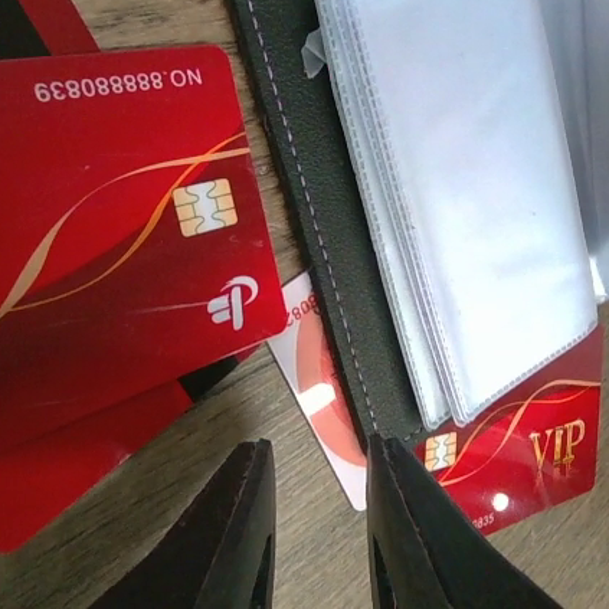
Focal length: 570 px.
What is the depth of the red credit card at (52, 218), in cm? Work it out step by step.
Real span ~ 5.5 cm
Endpoints: (39, 59), (69, 422)
Span in the image = sqrt((69 - 39)**2 + (422 - 59)**2) = 364 px
Depth = focal length * real span / span in the image = 570 * 5.5 / 364 = 8.6 cm
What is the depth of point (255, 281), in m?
0.105
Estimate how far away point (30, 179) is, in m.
0.083
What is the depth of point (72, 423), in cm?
8.8
